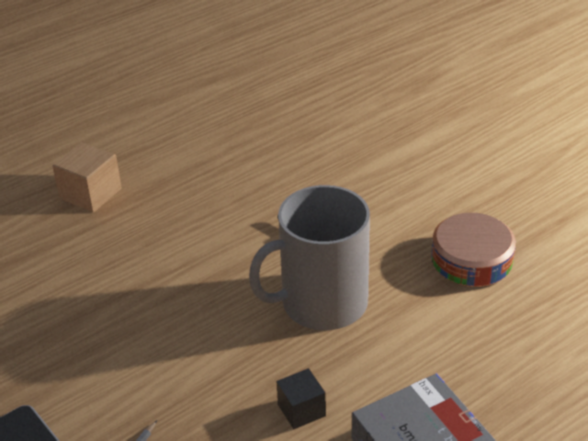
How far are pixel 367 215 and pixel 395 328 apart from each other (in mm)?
124

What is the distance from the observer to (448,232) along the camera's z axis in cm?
111.4

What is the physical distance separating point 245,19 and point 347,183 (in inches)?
15.82

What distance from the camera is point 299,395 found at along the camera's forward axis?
3.136 feet

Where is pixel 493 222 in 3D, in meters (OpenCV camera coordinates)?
(0.209, 0.002, 1.124)

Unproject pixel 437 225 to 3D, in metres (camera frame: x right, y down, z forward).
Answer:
(0.151, 0.005, 1.128)

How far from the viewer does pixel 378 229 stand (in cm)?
117.5

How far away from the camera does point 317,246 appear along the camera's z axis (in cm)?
99.0

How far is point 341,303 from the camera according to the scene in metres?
1.041

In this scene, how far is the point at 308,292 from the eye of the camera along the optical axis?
3.387 feet

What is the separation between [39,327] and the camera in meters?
1.076

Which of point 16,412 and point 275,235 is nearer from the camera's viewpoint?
point 16,412

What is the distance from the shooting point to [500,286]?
110.1 cm

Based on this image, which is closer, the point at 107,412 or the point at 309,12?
the point at 107,412

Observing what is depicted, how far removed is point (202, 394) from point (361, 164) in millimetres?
383

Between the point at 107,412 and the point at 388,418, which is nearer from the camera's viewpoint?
the point at 388,418

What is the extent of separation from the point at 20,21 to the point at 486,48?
0.662 m
